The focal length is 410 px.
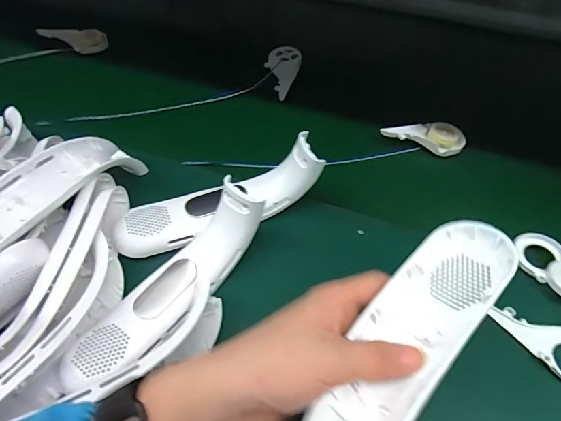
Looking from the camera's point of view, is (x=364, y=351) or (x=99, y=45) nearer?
(x=364, y=351)

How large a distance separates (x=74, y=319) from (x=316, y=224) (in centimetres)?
21.9

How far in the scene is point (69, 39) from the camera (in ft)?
1.963

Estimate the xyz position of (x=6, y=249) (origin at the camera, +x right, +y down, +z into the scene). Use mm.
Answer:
(-211, 30, 316)

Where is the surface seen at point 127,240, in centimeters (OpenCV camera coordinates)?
(-13.7, 2.7, 36.9)

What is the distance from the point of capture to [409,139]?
45.6 cm

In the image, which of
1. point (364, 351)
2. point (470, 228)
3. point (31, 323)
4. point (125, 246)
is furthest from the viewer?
point (125, 246)

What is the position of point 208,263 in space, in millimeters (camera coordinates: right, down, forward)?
(-62, 46, 352)

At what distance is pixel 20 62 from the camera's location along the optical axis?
58.0 cm

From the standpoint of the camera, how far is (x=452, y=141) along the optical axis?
0.456 metres

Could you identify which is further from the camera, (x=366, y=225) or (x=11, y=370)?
(x=366, y=225)

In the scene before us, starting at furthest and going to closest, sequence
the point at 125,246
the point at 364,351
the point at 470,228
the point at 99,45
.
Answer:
the point at 99,45 > the point at 125,246 > the point at 470,228 > the point at 364,351

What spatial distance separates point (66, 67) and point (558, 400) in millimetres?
686

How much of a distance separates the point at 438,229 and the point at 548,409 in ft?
0.555

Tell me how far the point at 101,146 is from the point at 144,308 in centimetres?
18.1

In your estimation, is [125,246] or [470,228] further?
[125,246]

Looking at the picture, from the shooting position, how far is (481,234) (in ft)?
0.850

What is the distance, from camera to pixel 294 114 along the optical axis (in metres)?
0.522

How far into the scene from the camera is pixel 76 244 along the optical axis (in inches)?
13.04

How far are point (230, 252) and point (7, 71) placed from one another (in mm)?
473

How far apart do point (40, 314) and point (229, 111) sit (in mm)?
325

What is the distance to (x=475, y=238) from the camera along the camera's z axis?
0.859 ft

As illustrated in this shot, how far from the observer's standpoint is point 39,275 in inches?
12.69
